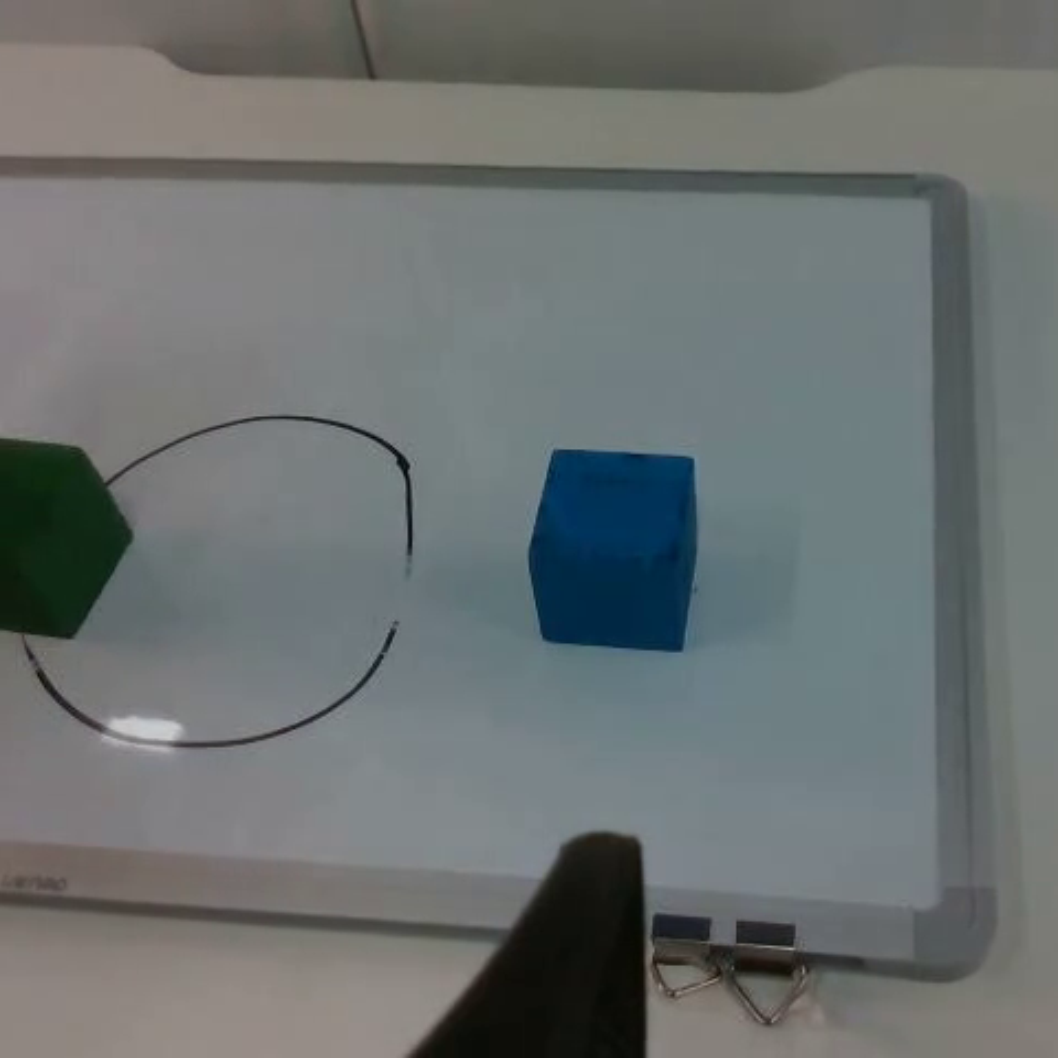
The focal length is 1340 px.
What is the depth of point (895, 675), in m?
0.461
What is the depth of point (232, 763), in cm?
45.0
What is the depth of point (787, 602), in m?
0.483
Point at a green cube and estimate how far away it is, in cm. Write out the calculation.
Position in the image: (62, 530)
Edge pixels: (63, 446), (63, 635)
Span in the image = 635 - 446 = 189 px
Real span ≈ 6.8 cm
Depth = focal length * real span / span in the image = 1340 * 6.8 / 189 = 48.2 cm
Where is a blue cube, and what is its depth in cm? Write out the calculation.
Position in the image: (616, 523)
Edge pixels: (607, 645), (618, 453)
Span in the image = sqrt((618 - 607)^2 + (645 - 453)^2) = 192 px
Real span ≈ 6.7 cm
Depth = focal length * real span / span in the image = 1340 * 6.7 / 192 = 46.8 cm
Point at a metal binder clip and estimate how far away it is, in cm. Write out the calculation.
Position in the image: (679, 935)
Edge pixels: (673, 916), (690, 993)
Span in the image = sqrt((690 - 673)^2 + (993 - 916)^2) = 79 px
Real span ≈ 2.2 cm
Depth = focal length * real span / span in the image = 1340 * 2.2 / 79 = 37.3 cm
